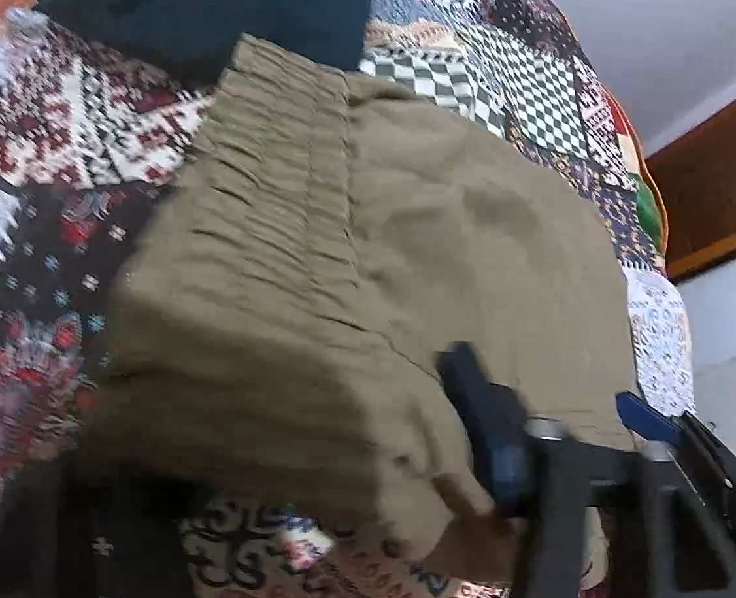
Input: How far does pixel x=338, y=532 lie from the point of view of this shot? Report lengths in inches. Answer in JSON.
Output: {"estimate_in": 3.9}
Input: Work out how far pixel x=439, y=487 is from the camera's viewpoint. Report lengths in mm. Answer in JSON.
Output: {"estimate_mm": 79}
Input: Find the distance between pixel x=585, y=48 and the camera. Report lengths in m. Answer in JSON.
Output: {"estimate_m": 1.395}
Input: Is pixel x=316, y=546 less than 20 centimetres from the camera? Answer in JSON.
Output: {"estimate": true}
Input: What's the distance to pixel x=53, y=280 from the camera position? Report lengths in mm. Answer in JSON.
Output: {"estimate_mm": 135}
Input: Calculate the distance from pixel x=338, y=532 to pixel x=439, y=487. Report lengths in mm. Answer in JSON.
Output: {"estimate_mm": 39}
